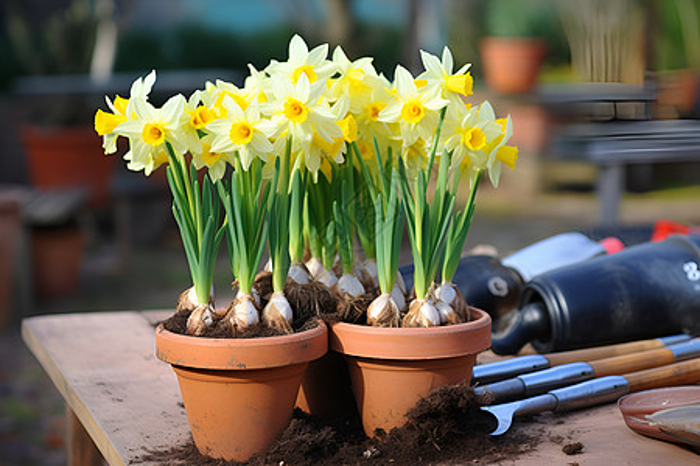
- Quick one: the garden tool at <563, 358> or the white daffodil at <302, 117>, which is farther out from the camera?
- The garden tool, I'd say.
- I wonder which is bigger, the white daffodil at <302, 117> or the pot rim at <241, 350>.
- The pot rim is the larger one.
